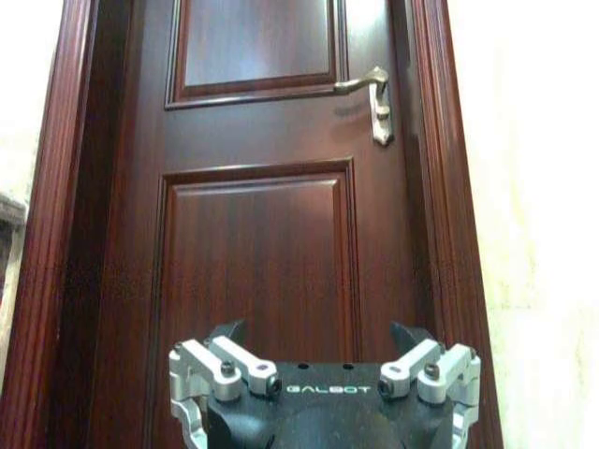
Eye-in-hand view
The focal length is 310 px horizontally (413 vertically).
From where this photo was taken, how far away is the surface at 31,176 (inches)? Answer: Estimated at 23.8in.
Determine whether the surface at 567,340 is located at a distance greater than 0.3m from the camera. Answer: yes
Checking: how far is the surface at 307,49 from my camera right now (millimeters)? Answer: The surface at 307,49 sits about 751mm away.
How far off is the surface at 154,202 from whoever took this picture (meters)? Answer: It's roughly 0.697m from the lens.
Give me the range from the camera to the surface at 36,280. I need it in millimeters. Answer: Looks like 558mm.
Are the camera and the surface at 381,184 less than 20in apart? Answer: no
